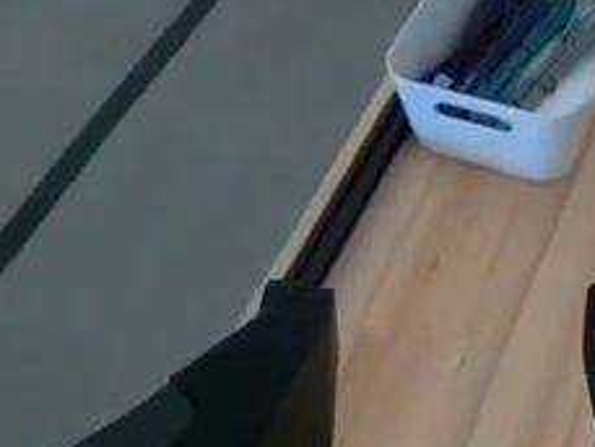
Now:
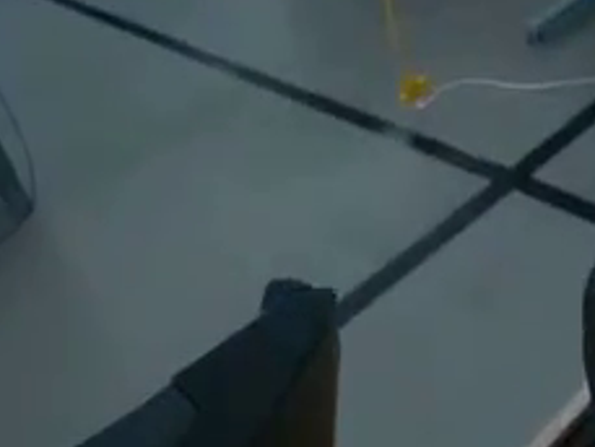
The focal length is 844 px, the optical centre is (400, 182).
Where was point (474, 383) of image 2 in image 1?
[252, 166]
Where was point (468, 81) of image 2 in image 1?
out of view
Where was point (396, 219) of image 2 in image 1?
[132, 18]
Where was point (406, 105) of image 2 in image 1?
out of view
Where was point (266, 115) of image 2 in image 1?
out of view
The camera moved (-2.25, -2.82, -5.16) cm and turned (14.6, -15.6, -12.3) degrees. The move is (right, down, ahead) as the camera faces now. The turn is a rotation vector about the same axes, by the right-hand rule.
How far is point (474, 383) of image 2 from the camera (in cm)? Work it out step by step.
Match in image 1: (252, 166)
Lens distortion: small
Corrected for the turn = (252, 166) rotated by (-14.6, 15.6, 12.3) degrees = (466, 376)
Disparity in x = 466 - 474 = -8 px, too small to triangulate
Depth by eye: about 179.6 cm
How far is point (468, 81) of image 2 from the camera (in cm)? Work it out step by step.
Match in image 1: out of view, so can't triangulate
Depth by eye: about 284.4 cm
